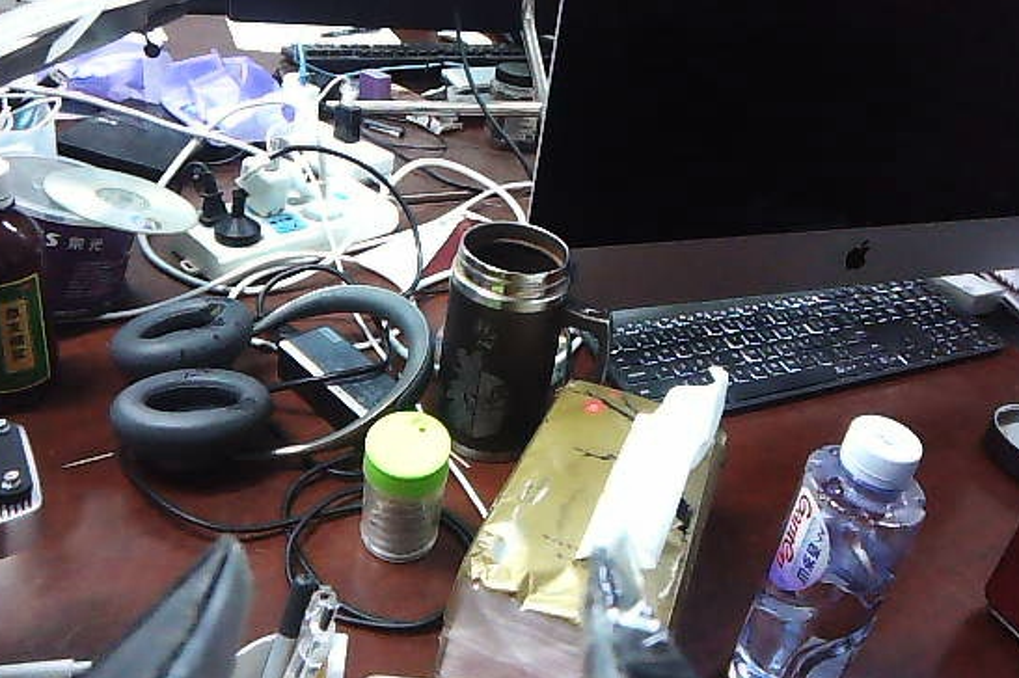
### How broad is the green-lidded jar at [407, 451]? [centimeters] Leave out the unit.
4.7

### How far does the green-lidded jar at [407, 451] extend at its longest? [centimeters] Leave out the unit.
9.2

